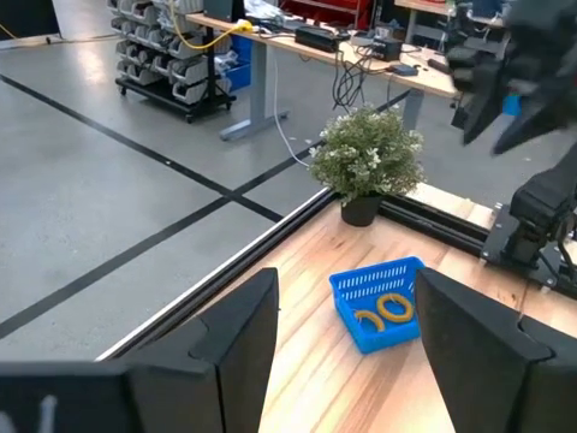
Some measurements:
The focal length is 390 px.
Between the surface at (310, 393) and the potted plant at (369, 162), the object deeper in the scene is the potted plant at (369, 162).
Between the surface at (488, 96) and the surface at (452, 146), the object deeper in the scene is the surface at (452, 146).
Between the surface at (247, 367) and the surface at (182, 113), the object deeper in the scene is the surface at (182, 113).
